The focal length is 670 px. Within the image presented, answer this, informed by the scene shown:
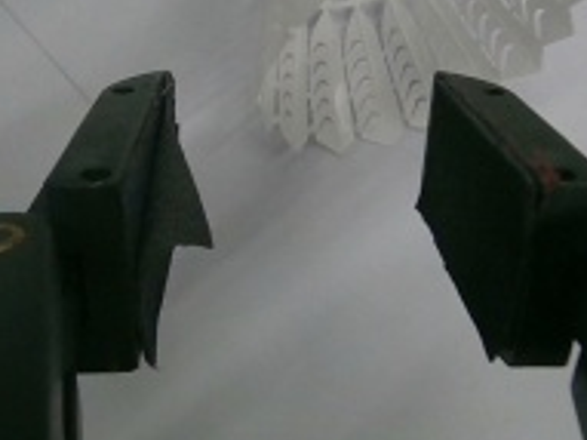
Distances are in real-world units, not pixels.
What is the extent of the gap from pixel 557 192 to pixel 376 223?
0.076m

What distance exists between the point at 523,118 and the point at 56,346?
0.222 ft

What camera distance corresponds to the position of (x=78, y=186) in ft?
0.251

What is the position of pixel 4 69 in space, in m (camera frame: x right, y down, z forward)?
(-0.062, -0.032, 0.138)

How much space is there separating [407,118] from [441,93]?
5.1 centimetres

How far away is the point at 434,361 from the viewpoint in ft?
0.499

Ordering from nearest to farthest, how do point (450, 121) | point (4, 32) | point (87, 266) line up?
point (87, 266), point (450, 121), point (4, 32)

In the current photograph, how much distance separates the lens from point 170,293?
0.142 m

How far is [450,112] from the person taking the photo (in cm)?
10.0

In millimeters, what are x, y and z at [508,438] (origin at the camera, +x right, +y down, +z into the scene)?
(48, 48, 154)

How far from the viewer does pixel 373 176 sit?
0.502 ft

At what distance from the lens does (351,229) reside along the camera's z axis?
15.1 cm

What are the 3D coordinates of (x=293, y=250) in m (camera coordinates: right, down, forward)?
(0.000, 0.007, 0.148)

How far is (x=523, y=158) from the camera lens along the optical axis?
0.083 meters

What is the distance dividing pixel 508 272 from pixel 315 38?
0.280ft

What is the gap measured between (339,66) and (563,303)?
8.6cm

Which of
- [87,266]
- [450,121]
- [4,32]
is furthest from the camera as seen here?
[4,32]

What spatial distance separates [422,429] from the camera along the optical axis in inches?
5.92

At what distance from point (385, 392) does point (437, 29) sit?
81 millimetres

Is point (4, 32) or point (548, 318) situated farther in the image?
point (4, 32)

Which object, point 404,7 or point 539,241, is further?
point 404,7

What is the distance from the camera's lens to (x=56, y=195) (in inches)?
3.01
